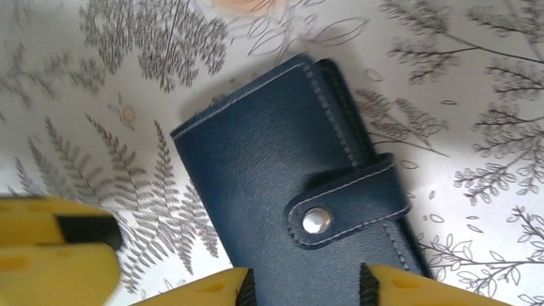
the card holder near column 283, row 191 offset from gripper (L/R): Left by 9 millimeters
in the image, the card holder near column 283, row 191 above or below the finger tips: Above
